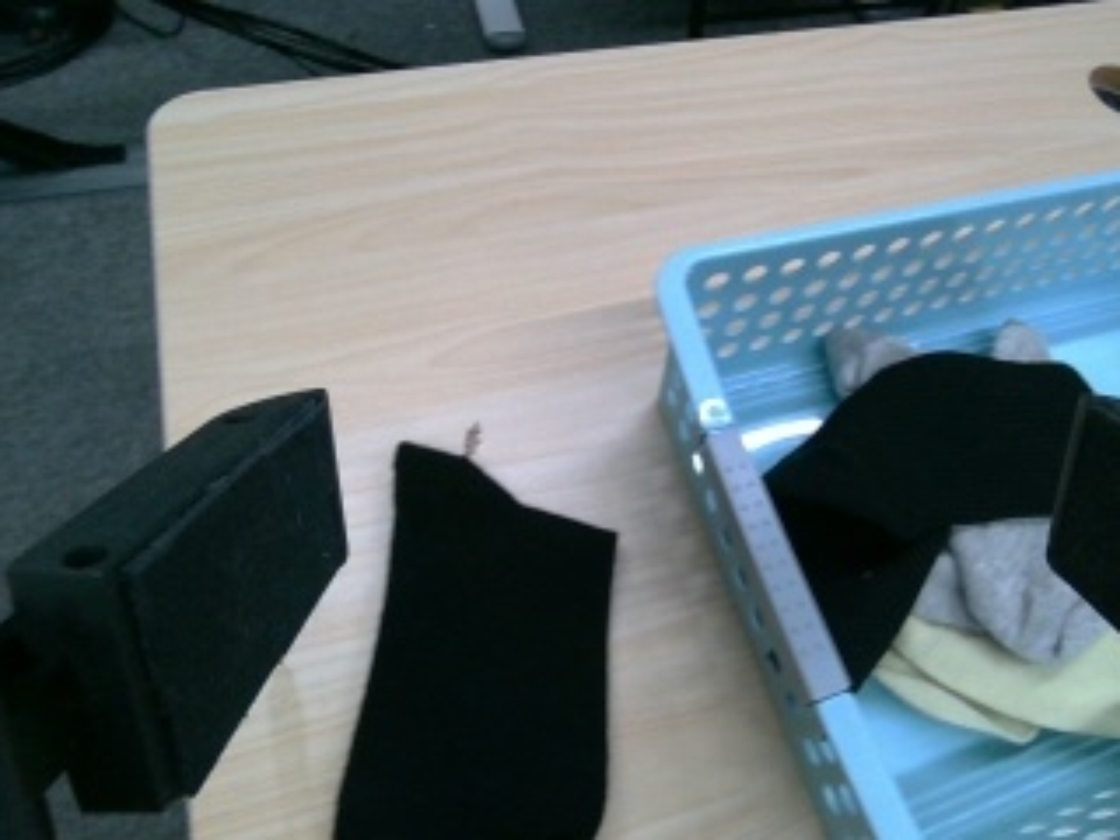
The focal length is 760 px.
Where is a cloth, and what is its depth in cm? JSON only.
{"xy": [481, 729], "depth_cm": 25.8}
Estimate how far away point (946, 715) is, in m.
0.262
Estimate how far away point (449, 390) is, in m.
0.315
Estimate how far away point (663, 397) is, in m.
0.311
